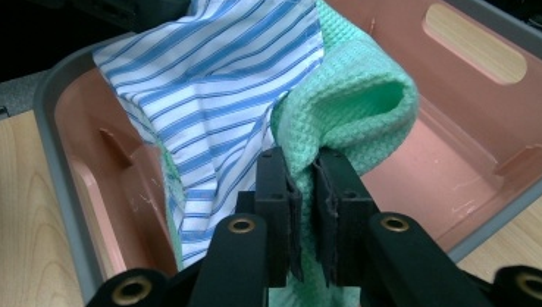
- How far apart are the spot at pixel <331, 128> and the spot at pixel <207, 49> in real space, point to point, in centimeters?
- I'd say 5.5 centimeters.
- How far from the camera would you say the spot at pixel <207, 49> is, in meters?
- Around 0.117 meters.
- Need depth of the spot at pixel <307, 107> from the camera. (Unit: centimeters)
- Depth: 9.3 centimeters.
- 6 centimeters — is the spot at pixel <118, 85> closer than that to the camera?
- No
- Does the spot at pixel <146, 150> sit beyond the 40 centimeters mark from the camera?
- No
